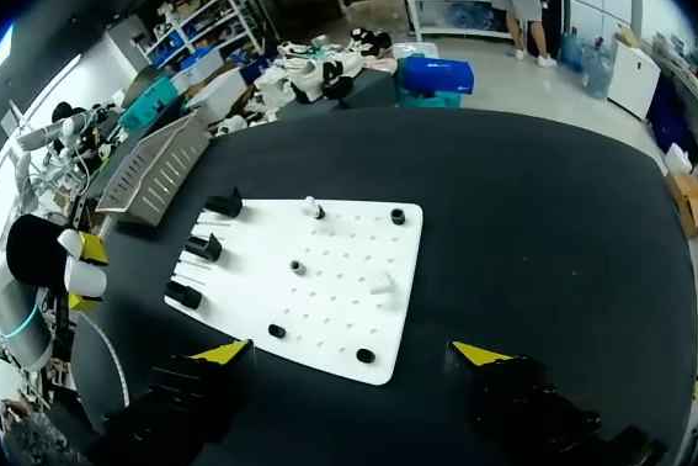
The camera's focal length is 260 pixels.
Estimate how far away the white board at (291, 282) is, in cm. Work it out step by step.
Real span: about 14.3 cm
Endpoints: (274, 354), (313, 198)
Apparent span = sqrt((313 - 274)^2 + (354 - 198)^2) = 161 px
Distance from the camera = focal length * real span / apparent span = 260 * 14.3 / 161 = 23.1 cm
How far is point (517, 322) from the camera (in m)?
0.166
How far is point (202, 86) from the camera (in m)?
1.837
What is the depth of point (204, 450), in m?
0.178
